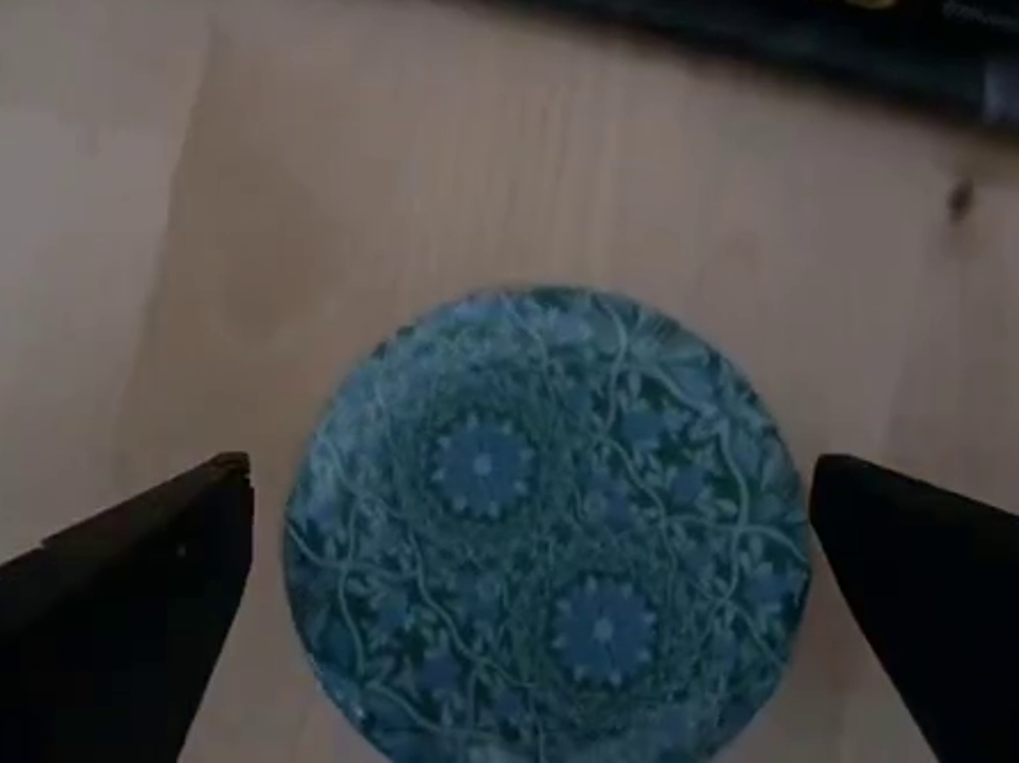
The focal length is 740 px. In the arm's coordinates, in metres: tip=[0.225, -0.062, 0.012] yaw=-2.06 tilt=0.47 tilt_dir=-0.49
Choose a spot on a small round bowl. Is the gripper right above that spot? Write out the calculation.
Small round bowl: at (543, 521)
Where the gripper would land: (533, 487)
Gap right in the image ≈ 0.000 m
Gap up in the image ≈ -0.004 m
Image right, in the arm's axes = (cos(yaw), sin(yaw)) = (cos(-2.06), sin(-2.06)) = (-0.470, -0.883)
Image up, in the arm's axes = (-sin(yaw), cos(yaw)) = (0.883, -0.470)
Move = gap right × image right + gap up × image up = 0.000 × (-0.470, -0.883) + (-0.004) × (0.883, -0.470) = (-0.004, 0.002) m
Target = tip + move = (0.225, -0.062) + (-0.004, 0.002) = (0.221, -0.060) m
Length of the move = √((-0.004)² + 0.002²) = 0.004 m
Lined up (within 0.02 m)? 0.004 < 0.02, so yes
